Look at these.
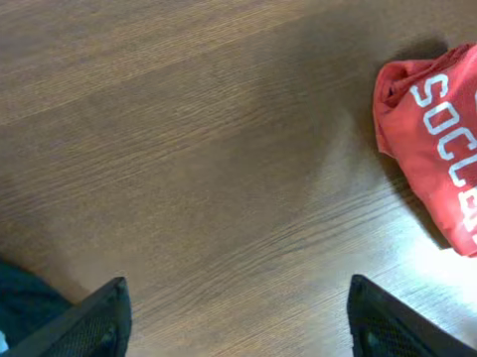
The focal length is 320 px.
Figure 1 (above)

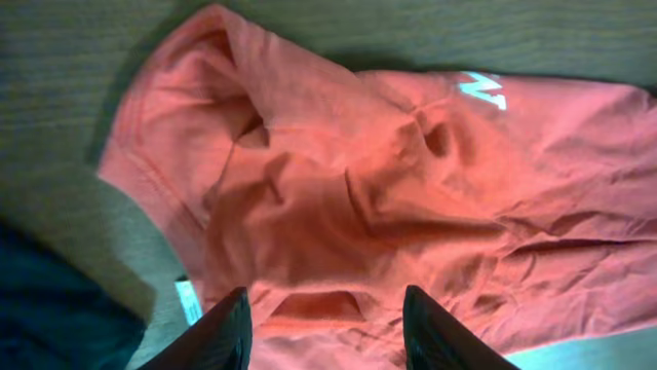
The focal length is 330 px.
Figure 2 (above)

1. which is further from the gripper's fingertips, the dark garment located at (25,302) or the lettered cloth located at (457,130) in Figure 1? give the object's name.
lettered cloth
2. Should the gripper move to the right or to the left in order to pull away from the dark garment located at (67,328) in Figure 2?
right
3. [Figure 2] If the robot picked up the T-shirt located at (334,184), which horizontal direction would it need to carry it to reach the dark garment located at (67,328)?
left
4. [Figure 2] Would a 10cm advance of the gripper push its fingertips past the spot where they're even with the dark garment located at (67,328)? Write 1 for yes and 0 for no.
1
